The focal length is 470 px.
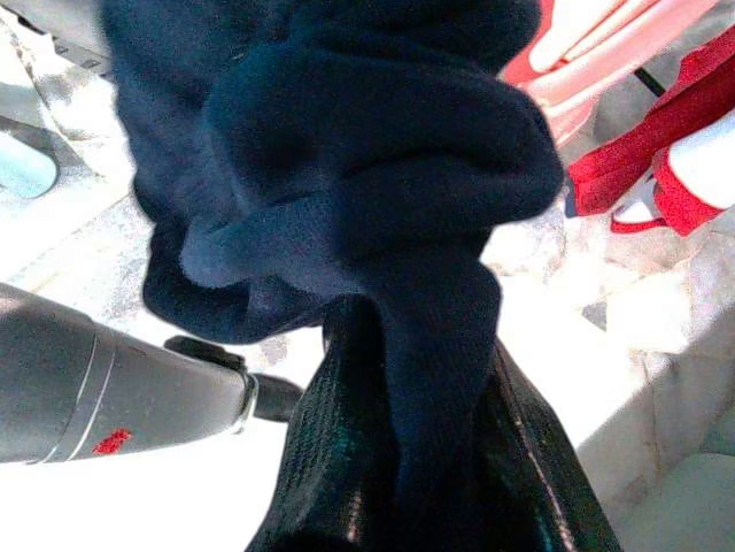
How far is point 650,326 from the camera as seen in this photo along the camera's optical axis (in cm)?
74.3

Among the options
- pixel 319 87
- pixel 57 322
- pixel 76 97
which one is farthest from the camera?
pixel 76 97

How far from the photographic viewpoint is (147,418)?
0.262 metres

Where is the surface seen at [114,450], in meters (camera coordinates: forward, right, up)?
(0.247, -0.135, -0.095)

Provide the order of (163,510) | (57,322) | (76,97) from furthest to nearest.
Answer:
(76,97) → (163,510) → (57,322)

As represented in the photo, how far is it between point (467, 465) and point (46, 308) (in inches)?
8.67

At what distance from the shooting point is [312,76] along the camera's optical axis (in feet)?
0.199

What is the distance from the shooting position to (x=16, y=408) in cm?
19.3

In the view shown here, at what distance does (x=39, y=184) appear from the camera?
2.734 ft

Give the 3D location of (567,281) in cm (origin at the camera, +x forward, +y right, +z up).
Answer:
(75.0, 32.7, -1.3)

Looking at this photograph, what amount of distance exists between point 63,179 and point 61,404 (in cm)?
74.7

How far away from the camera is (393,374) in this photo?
0.060 metres

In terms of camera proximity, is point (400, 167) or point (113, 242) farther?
point (113, 242)

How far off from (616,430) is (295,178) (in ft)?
2.619

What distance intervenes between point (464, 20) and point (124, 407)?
0.251 metres

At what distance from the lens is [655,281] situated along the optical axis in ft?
2.493

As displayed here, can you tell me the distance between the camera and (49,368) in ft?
0.667

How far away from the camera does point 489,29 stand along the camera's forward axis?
71 mm

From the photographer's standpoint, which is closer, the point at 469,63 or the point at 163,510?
the point at 469,63

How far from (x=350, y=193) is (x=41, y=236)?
0.898m

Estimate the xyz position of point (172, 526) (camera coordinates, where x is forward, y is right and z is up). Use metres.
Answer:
(0.649, -0.273, -0.356)

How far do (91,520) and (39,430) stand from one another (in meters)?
0.583

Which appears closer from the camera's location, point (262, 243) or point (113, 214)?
point (262, 243)
